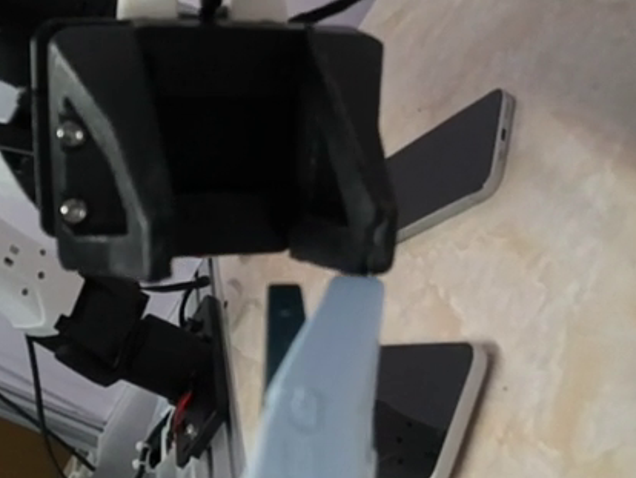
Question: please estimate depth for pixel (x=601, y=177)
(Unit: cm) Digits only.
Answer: 32.7

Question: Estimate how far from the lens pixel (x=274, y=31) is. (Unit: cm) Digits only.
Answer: 21.2

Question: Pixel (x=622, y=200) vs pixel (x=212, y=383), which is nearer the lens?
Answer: pixel (x=622, y=200)

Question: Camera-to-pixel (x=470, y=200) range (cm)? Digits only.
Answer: 40.6

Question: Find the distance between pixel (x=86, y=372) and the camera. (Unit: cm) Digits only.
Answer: 62.7

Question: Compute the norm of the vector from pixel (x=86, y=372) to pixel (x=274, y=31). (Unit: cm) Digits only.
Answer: 48.2

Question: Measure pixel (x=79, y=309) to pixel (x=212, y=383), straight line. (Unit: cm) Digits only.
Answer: 12.2

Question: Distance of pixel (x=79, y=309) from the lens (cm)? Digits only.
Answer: 60.4

